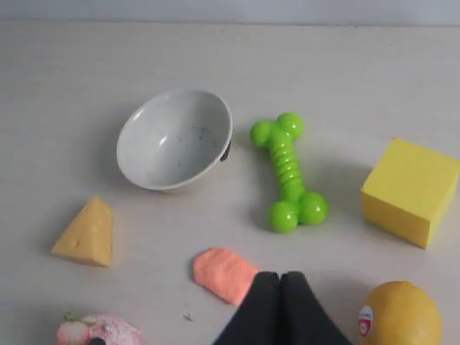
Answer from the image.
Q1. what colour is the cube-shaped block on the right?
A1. yellow

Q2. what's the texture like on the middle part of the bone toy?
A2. ridged, with raised rings

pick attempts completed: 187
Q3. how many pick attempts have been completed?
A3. 187 pick attempts have been completed.

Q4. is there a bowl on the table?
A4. yes, there's a bowl on the table.

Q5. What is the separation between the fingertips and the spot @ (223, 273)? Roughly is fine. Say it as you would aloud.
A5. Twenty-nine centimetres.

